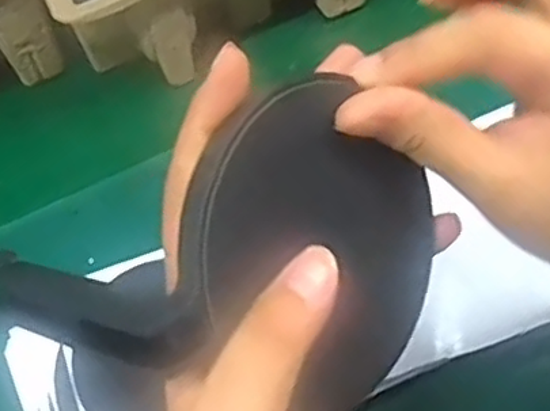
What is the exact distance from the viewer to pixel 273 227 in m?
0.264

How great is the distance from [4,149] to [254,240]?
381 mm

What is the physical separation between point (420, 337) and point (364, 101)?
196 millimetres

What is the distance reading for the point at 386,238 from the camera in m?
0.269

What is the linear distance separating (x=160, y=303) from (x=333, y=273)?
0.153 ft

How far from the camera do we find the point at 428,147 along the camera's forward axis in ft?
0.772

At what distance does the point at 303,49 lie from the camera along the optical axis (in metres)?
0.561

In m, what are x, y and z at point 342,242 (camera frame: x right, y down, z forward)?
(0.023, 0.012, 0.269)

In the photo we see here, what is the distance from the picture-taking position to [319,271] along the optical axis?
209 mm

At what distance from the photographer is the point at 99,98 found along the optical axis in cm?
57.4

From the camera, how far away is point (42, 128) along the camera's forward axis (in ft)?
1.900

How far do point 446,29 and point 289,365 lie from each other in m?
0.105

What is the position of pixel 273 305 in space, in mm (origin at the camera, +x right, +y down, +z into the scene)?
(-1, 26, 205)

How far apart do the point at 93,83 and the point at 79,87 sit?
11mm

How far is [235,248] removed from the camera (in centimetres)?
25.8

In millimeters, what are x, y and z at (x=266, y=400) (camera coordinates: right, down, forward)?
(-2, 48, 200)

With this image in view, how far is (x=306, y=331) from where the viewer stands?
20.4 centimetres
